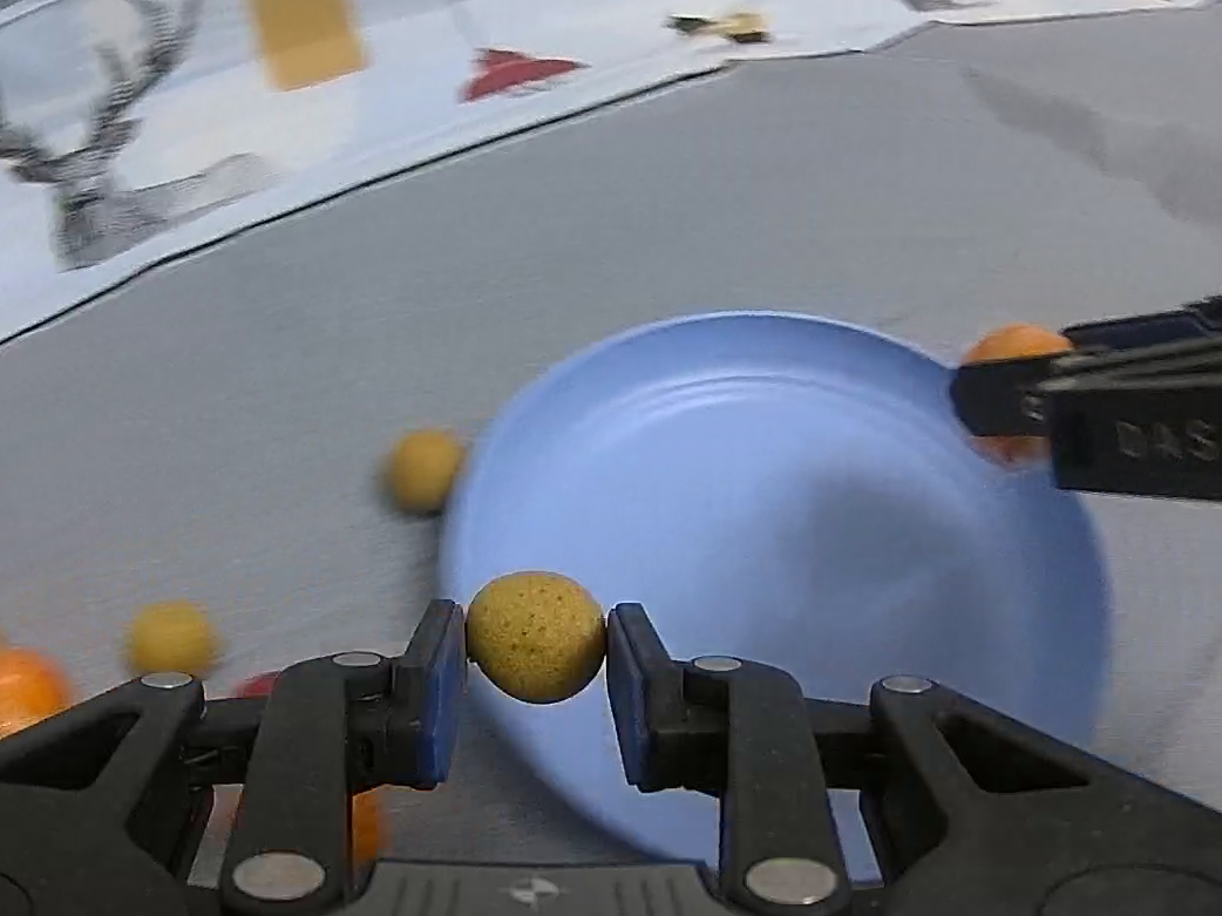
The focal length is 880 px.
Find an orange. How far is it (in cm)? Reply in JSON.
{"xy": [13, 687], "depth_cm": 19.9}
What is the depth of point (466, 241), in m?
0.375
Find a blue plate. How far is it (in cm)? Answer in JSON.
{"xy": [796, 521], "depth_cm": 26.4}
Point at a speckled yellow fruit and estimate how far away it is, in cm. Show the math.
Position in the image: (536, 638)
Opposite edges: (535, 571), (535, 704)
Apparent size = 704 − 571 = 133 px
Physical size ≈ 2.3 cm
Distance = focal length × physical size / apparent size = 880 × 2.3 / 133 = 15.2 cm
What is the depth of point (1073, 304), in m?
0.342
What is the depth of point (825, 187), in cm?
40.1
